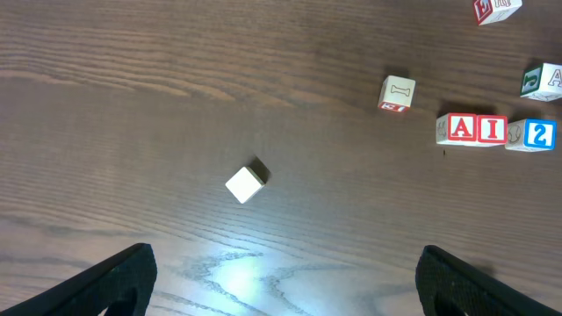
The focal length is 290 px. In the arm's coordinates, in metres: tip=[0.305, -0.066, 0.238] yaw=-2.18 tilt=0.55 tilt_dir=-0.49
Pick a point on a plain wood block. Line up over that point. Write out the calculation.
Plain wood block: pixel (244, 183)
Going straight down, the gripper lands at: (297, 204)
Offset right in the image ≈ -0.059 m
Offset up in the image ≈ 0.023 m
Image right, in the arm's axes = (cos(yaw), sin(yaw)) = (cos(-2.18), sin(-2.18)) = (-0.572, -0.820)
Image up, in the arm's axes = (-sin(yaw), cos(yaw)) = (0.820, -0.572)
Move = offset right × image right + offset up × image up = -0.059 × (-0.572, -0.820) + 0.023 × (0.820, -0.572) = (0.053, 0.035) m
Goal = tip + move = (0.305, -0.066) + (0.053, 0.035) = (0.358, -0.031) m
Distance to move = √(0.053² + 0.035²) = 0.064 m
Already lined up (within 0.02 m)? 0.064 ≥ 0.02, so no
